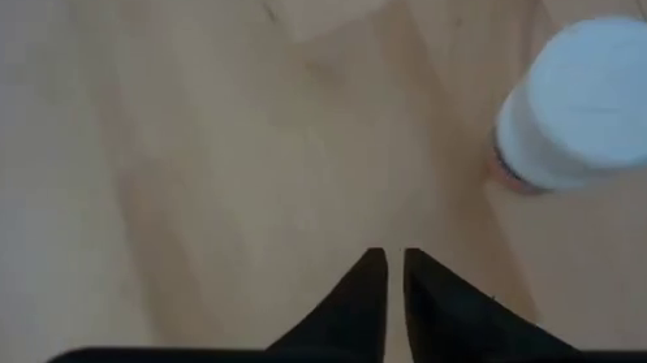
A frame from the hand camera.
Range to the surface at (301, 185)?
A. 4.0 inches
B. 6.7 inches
B.
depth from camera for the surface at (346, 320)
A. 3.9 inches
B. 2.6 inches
B.
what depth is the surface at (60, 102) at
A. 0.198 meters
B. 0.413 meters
A.
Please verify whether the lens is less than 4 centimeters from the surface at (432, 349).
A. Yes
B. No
B.
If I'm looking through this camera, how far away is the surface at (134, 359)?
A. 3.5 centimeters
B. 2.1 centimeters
A.
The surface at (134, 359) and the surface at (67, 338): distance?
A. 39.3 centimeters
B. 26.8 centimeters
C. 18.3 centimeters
C.
